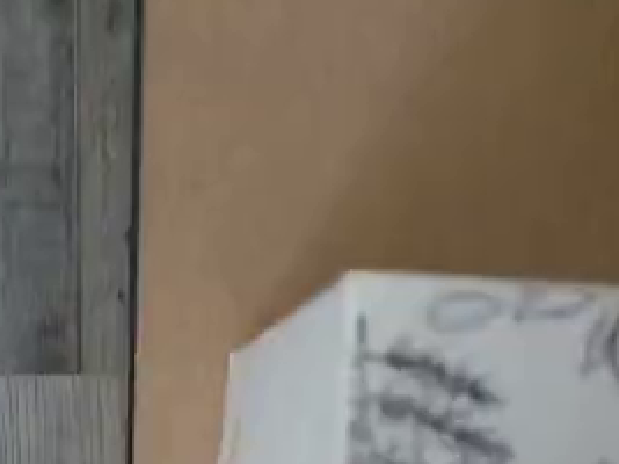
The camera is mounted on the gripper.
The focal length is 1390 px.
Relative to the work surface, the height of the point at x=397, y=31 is 0 cm.
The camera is 29 cm above the work surface.
